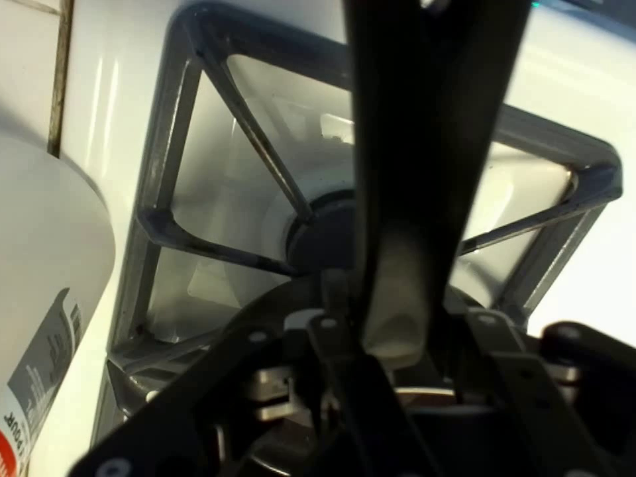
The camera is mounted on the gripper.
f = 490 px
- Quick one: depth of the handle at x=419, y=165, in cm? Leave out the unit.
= 10.3
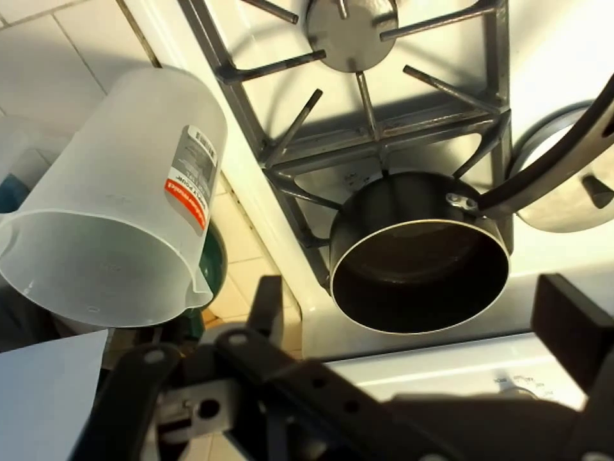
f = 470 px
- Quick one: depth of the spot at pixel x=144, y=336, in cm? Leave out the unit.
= 56.8
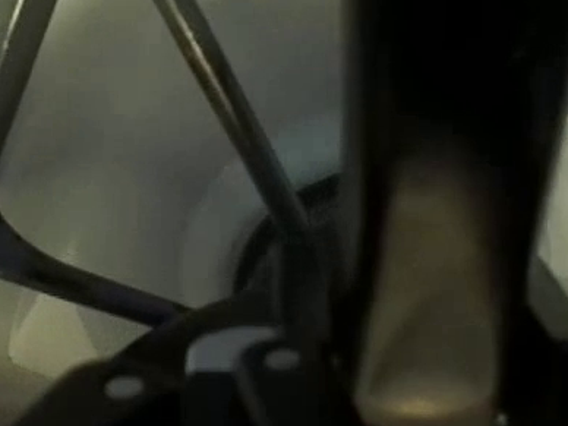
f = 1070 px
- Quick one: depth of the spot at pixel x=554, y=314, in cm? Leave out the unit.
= 14.5
